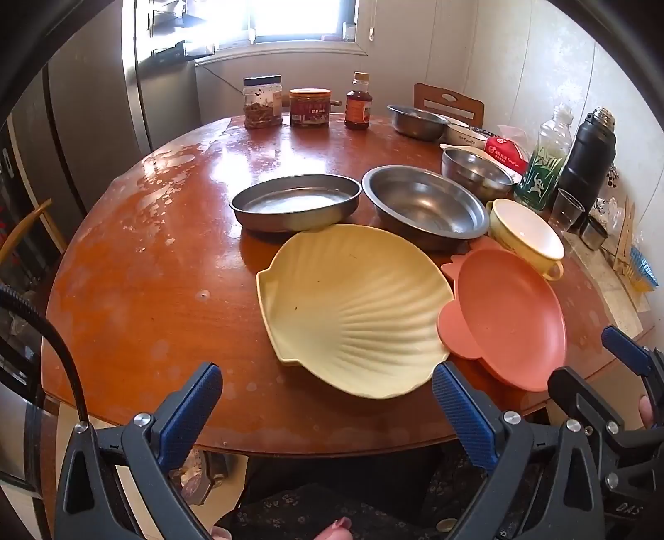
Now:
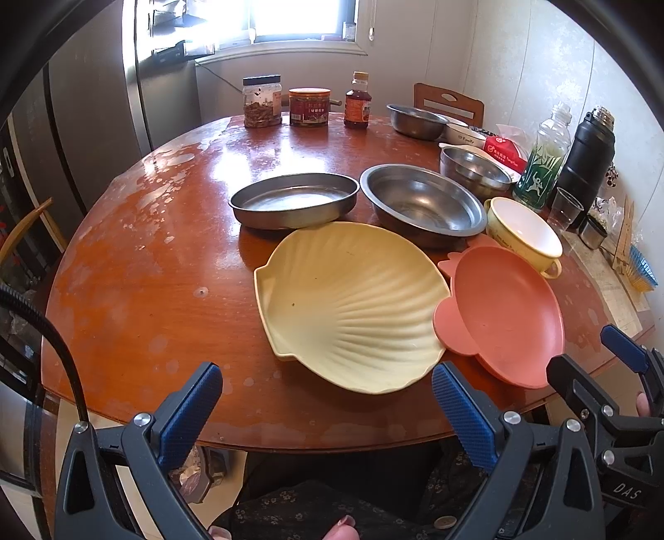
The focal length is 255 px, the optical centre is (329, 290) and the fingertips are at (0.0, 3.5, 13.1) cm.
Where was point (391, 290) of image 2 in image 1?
[394, 293]
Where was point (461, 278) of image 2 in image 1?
[464, 281]
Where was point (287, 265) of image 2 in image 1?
[290, 268]
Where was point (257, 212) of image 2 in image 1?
[259, 214]
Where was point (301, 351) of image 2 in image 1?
[304, 356]
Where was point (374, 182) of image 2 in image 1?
[376, 183]
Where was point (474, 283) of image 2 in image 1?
[478, 286]
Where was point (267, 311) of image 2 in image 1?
[270, 315]
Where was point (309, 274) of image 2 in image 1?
[312, 278]
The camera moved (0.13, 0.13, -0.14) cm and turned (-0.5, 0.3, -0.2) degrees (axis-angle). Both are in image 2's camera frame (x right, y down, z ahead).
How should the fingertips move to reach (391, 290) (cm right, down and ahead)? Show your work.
In image 1: (394, 293)
Lens distortion: small
With the camera's turn undone = (394, 293) rotated by (0.5, -0.3, 0.2) degrees = (393, 291)
Shift in x = 393 - 391 = 2 px, too small to triangulate
Depth by eye ≈ 20.8 cm
Right of the camera = (x - centre x) · depth / focal length = (391 - 329) · 20.8 / 255 = 5.1 cm
Down from the camera = (y - centre y) · depth / focal length = (290 - 290) · 20.8 / 255 = 0.0 cm
From the fingertips = (right, down, depth) - fingertips = (5.1, 0.0, 20.8) - (0.0, 3.5, 13.1) = (5.1, -3.5, 7.7) cm
Between the fingers? no
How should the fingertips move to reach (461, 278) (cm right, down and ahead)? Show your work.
In image 1: (464, 281)
Lens distortion: too large to triangulate
Depth by eye ≈ 19.8 cm
Right of the camera ≈ 11.3 cm
Down from the camera ≈ -1.0 cm
From the fingertips = (right, down, depth) - fingertips = (11.3, -1.0, 19.8) - (0.0, 3.5, 13.1) = (11.3, -4.5, 6.7) cm
Between the fingers? no
